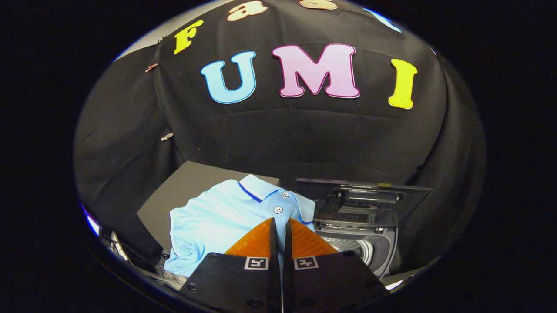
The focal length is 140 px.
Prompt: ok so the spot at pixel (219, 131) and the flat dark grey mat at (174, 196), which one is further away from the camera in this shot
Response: the spot at pixel (219, 131)

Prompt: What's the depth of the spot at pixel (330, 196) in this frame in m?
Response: 0.325m

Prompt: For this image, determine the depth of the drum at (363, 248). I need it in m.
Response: 0.367m

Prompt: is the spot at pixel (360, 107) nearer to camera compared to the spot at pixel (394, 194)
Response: no

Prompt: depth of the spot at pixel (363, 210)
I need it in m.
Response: 0.320m

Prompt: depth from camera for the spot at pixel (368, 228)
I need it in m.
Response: 0.357m

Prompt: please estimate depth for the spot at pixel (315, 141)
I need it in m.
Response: 0.717m

